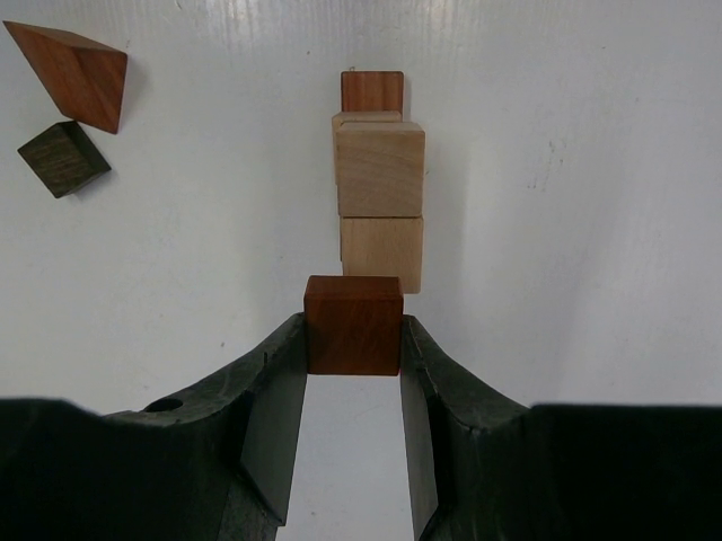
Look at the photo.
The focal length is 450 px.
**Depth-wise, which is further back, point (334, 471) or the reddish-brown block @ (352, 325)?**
Point (334, 471), it's more distant.

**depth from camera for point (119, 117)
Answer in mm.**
Depth: 232mm.

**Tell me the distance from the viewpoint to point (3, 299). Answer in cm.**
Roughly 27.9cm.

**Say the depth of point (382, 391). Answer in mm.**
It's roughly 298mm from the lens.

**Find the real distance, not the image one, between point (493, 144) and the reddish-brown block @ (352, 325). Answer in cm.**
They're about 14.5cm apart.

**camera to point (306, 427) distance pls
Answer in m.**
Estimated at 0.312m.

